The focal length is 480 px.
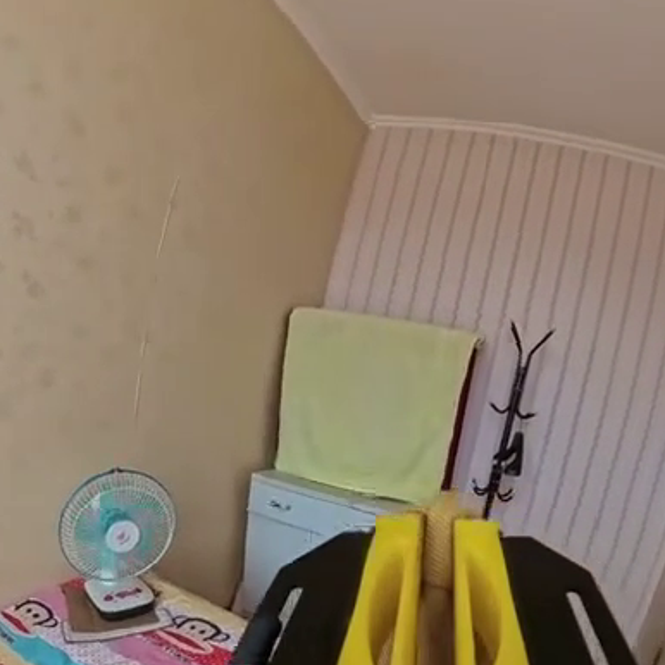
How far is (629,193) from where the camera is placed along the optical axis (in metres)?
2.424

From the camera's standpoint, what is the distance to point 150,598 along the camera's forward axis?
4.421 feet

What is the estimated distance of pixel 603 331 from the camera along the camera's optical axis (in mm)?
2336

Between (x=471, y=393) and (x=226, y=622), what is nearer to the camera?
(x=226, y=622)

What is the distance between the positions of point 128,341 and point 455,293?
66.47 inches

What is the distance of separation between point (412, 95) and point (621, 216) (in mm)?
1302

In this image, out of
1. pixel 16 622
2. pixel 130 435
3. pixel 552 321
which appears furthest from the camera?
pixel 552 321

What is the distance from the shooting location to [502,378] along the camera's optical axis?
244.9 cm

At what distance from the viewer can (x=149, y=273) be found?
1744 mm

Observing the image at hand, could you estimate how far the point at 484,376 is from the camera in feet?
8.136

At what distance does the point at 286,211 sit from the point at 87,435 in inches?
55.50

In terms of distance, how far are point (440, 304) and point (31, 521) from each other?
2157 mm

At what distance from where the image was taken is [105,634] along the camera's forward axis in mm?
1163

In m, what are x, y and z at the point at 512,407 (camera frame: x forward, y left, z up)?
(2.238, -0.866, -0.332)

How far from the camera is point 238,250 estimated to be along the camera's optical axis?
218.8cm

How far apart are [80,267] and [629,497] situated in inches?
103.26

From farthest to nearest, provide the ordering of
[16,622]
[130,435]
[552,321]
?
[552,321] → [130,435] → [16,622]

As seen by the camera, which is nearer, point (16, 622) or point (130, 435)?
point (16, 622)

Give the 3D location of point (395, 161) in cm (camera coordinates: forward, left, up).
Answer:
(294.8, -33.2, 104.3)

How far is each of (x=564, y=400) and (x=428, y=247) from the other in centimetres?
113.0

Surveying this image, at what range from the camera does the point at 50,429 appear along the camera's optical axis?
55.16 inches

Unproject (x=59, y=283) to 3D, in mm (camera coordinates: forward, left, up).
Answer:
(1416, 816, 204)

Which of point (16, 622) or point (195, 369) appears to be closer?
point (16, 622)
